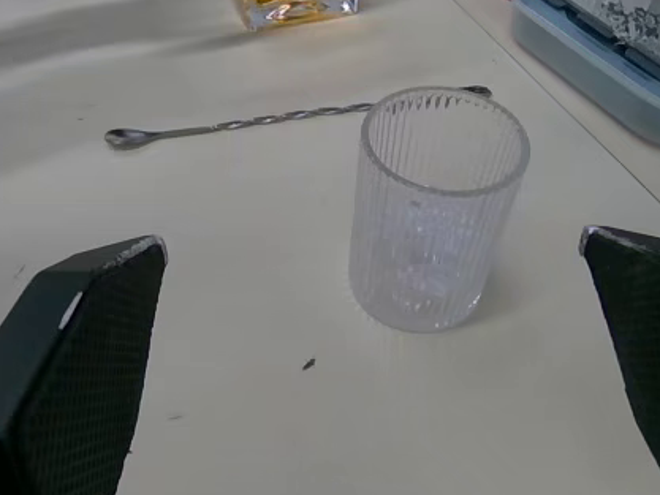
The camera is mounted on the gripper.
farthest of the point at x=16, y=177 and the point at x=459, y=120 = the point at x=16, y=177
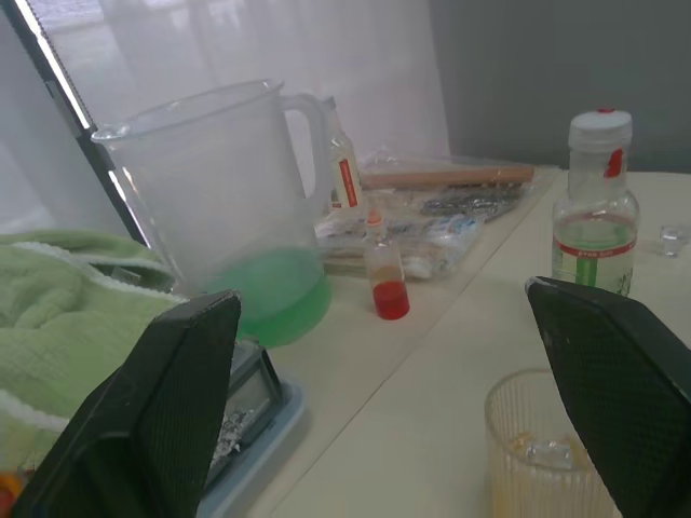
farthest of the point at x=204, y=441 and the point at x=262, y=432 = the point at x=262, y=432
